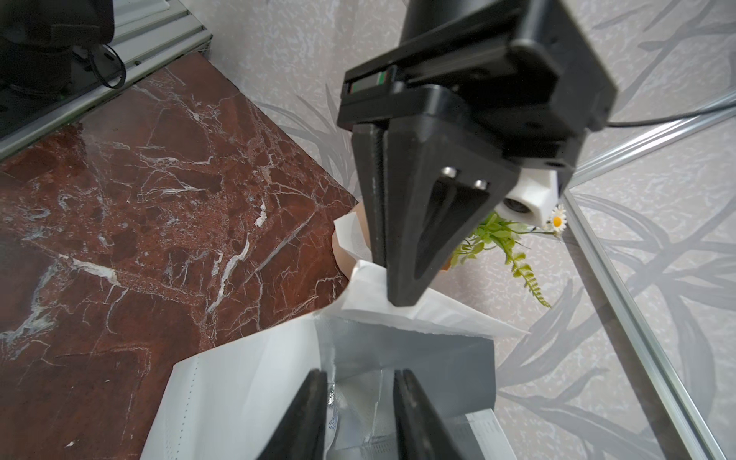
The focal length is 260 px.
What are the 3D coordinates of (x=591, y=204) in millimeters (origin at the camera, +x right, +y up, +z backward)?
(506, 56, -563)

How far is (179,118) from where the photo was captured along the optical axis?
39.9 cm

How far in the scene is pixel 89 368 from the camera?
9.40 inches

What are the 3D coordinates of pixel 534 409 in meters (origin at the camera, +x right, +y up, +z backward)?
(0.313, -0.296, -0.461)

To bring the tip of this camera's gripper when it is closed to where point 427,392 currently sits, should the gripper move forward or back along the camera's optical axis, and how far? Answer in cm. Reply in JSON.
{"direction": "forward", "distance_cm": 14.4}

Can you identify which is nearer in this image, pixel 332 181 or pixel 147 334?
pixel 147 334

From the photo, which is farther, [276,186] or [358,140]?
[276,186]

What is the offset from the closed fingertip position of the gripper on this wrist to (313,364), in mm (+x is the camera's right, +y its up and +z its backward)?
(-24, -13, -37)

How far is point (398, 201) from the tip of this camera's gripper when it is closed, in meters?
0.064

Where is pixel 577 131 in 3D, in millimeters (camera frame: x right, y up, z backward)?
(72, 31, -85)

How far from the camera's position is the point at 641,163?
0.533 m

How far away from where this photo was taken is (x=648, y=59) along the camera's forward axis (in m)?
0.459

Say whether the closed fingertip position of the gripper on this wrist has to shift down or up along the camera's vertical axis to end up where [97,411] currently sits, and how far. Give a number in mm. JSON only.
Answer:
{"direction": "down", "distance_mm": 101}

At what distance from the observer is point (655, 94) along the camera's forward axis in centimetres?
49.0

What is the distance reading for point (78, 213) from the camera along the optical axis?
10.77 inches

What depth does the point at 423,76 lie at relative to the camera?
0.300ft

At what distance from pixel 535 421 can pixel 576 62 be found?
1.889 ft

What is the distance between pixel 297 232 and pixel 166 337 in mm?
245

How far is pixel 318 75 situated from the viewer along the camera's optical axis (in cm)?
54.7

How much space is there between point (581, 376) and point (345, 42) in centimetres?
70.4

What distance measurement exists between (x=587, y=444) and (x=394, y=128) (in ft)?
1.866

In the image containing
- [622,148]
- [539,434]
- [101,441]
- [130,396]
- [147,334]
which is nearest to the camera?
[101,441]

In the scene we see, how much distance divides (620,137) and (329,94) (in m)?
0.628

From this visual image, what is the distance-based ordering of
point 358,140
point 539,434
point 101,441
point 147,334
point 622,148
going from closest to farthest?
point 358,140 < point 101,441 < point 147,334 < point 539,434 < point 622,148

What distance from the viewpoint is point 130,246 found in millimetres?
295

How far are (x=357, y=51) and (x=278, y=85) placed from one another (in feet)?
0.612
